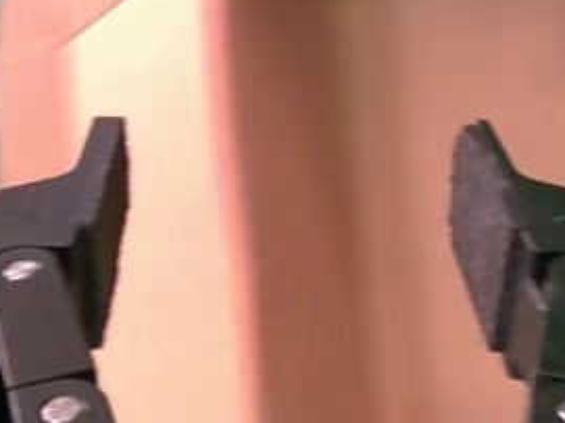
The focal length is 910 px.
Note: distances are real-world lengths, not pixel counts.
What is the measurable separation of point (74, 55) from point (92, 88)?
0.022 m

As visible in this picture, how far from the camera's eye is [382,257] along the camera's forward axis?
31.7 cm

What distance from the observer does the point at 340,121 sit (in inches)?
12.62

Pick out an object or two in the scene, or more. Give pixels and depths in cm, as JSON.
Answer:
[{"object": "box floor", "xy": [395, 63], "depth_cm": 31.0}]

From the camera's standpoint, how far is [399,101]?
1.016 ft

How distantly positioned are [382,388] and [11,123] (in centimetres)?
22.5

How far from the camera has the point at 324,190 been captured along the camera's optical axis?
1.029 feet

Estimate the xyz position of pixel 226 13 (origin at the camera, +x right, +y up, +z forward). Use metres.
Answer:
(-0.019, 0.065, 0.293)

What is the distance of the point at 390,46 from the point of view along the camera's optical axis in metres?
0.311

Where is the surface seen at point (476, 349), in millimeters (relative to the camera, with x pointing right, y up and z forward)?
(61, -43, 296)

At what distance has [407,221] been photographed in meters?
0.310

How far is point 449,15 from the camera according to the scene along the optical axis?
29.5 centimetres

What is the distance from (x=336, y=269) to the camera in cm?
31.5

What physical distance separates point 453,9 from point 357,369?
126 millimetres

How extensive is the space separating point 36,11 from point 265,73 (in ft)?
0.581
